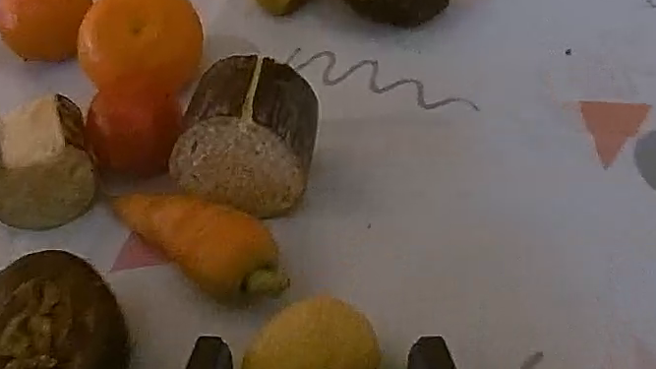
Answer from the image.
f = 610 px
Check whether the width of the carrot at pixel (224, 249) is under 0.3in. No
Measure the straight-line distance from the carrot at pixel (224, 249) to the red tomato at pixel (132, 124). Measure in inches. About 2.0in
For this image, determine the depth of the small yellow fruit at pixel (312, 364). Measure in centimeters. About 11.0cm
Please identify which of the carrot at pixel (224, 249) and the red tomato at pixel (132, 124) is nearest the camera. The carrot
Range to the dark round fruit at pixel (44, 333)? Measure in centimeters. About 11.6cm
